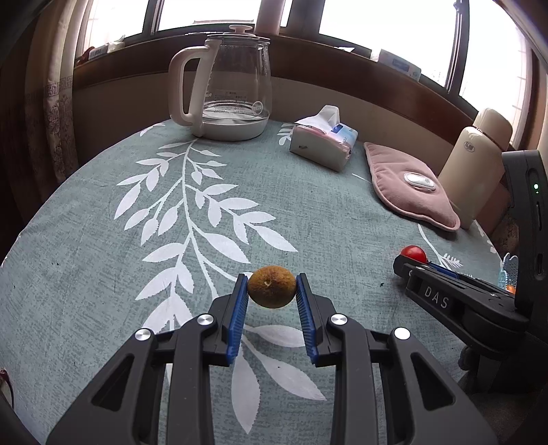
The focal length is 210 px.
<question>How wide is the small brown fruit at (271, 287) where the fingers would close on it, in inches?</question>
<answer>Approximately 1.0 inches.</answer>
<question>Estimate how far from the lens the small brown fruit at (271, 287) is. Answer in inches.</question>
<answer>Depth: 4.2 inches.</answer>
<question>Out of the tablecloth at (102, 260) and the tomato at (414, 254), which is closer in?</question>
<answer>The tablecloth is nearer.</answer>
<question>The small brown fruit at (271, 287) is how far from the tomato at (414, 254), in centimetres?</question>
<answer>That's roughly 14.4 centimetres.</answer>
